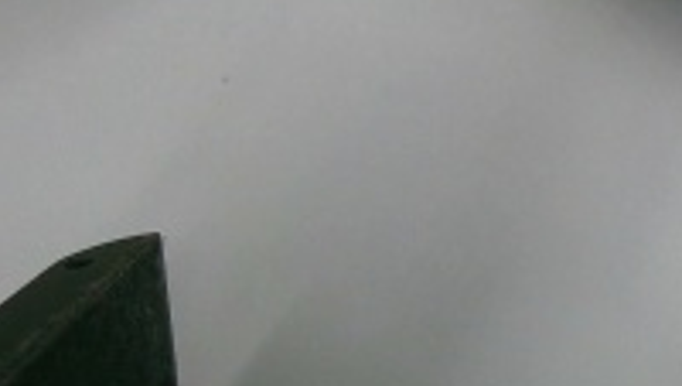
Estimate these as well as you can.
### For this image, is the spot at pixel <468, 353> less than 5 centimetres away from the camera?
No

